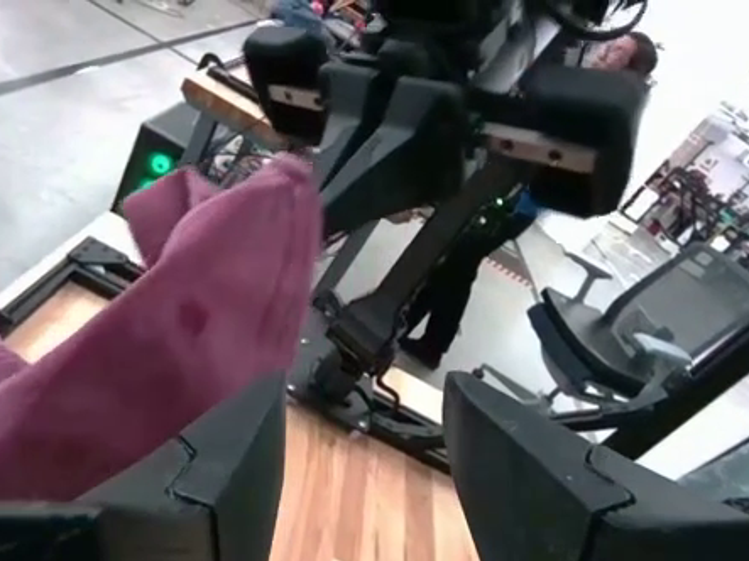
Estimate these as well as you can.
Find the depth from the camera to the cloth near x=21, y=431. 141 mm
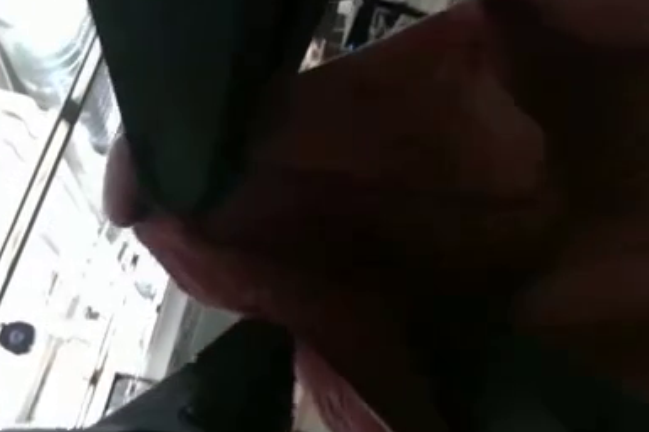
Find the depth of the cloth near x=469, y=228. 91 mm
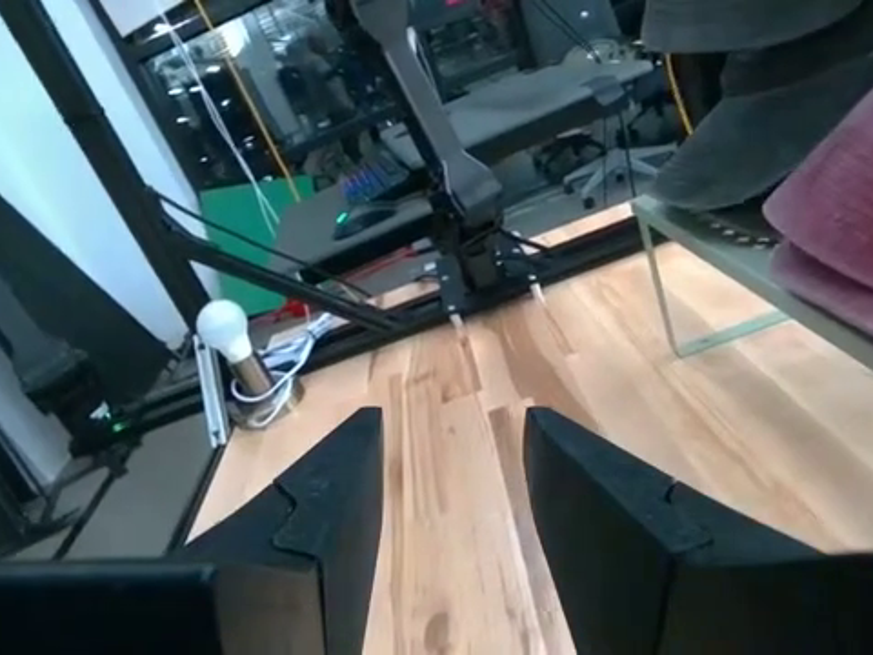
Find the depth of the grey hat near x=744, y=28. 312 mm
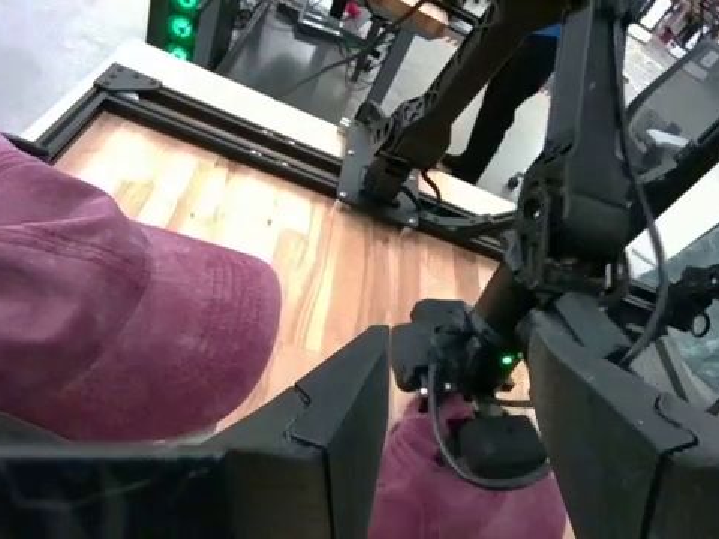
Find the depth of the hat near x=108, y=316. 235 mm
